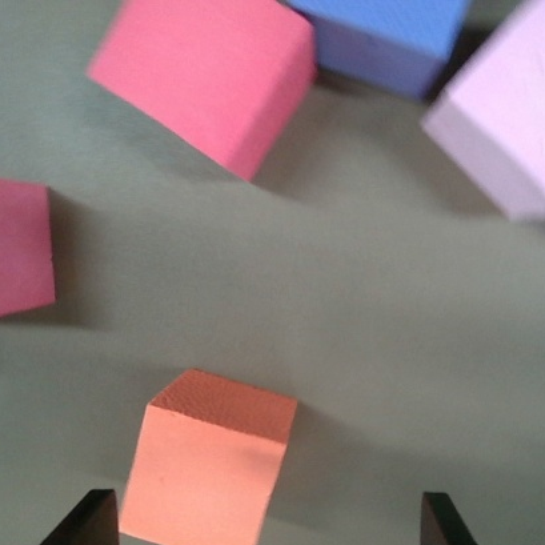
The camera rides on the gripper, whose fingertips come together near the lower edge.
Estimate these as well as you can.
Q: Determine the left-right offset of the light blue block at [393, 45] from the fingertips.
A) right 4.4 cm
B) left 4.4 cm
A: A
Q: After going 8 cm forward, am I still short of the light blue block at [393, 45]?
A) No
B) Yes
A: A
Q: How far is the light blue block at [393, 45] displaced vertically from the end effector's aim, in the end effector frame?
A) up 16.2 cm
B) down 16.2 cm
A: A
